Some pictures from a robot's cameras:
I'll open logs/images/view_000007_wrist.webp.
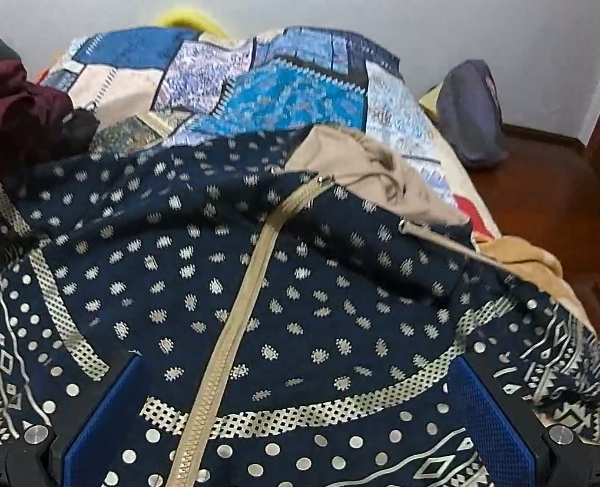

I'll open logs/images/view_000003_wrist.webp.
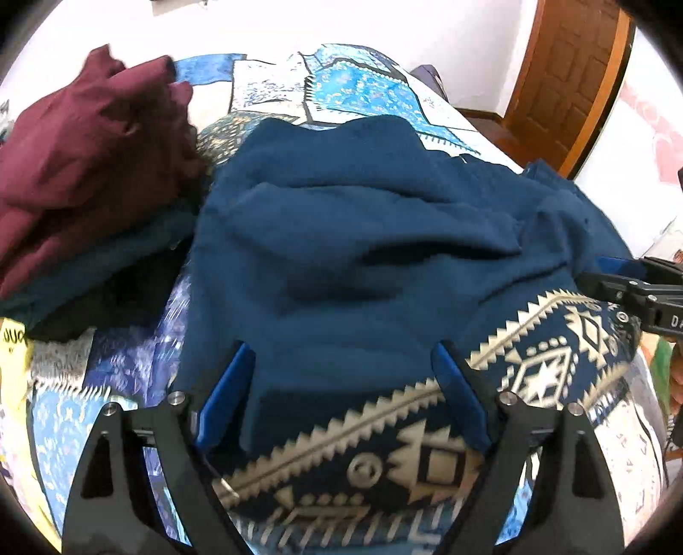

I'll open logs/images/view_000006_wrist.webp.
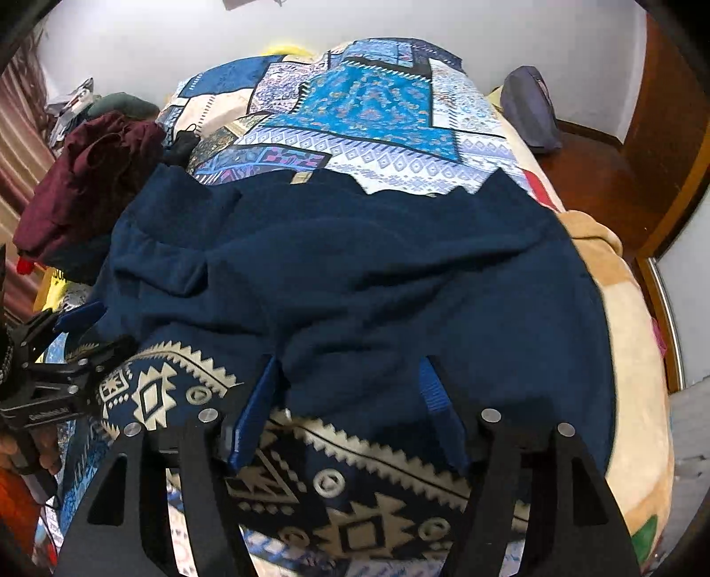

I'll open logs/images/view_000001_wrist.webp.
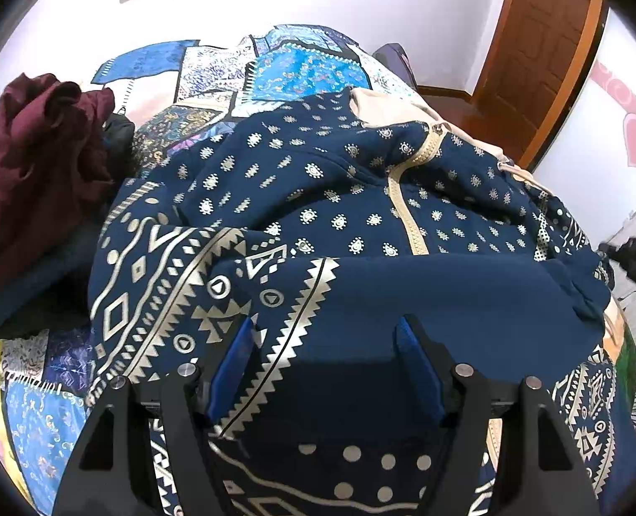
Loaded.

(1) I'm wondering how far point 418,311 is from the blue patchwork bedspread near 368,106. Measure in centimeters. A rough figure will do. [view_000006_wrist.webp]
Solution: 38 cm
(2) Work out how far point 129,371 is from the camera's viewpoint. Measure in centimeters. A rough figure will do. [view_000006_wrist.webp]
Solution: 11 cm
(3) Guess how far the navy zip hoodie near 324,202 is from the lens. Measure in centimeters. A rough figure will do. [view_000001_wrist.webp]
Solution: 18 cm
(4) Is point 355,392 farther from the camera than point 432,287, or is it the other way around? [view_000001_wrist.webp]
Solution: point 432,287
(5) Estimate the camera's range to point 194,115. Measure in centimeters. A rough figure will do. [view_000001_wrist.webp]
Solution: 23 cm
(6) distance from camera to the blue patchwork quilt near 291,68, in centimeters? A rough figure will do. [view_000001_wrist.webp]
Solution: 34 cm
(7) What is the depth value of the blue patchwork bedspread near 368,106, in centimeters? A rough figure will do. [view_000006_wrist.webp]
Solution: 36 cm
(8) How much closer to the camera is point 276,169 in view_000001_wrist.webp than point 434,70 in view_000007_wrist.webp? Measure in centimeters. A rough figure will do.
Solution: 124 cm
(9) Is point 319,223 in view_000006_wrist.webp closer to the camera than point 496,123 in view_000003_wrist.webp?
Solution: yes
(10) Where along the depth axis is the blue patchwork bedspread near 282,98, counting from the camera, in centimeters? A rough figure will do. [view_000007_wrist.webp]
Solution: 52 cm
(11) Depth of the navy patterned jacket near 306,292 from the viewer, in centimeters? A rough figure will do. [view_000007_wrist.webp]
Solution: 28 cm
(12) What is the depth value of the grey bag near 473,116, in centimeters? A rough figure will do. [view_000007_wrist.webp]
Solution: 128 cm
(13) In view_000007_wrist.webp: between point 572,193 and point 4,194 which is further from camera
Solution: point 572,193
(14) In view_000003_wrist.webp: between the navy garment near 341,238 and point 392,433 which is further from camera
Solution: the navy garment near 341,238
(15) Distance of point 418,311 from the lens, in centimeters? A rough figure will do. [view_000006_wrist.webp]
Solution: 13 cm
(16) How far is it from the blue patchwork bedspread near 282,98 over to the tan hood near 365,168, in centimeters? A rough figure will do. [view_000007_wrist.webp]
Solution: 25 cm
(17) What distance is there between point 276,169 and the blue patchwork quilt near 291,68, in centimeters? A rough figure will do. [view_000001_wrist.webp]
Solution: 31 cm
